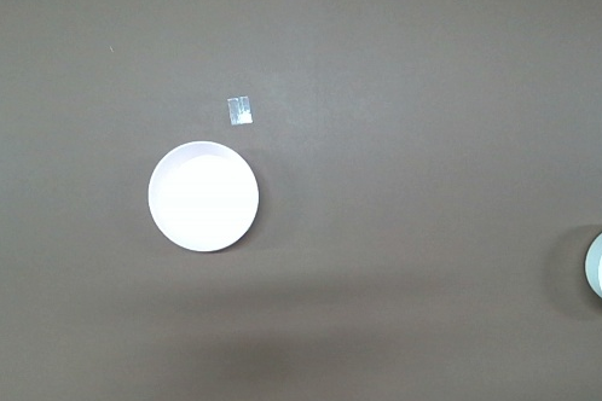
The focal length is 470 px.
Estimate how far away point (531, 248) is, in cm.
56.1
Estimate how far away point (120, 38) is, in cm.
52.7
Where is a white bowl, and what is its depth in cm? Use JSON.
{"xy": [204, 193], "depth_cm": 54.7}
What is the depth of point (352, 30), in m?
0.53
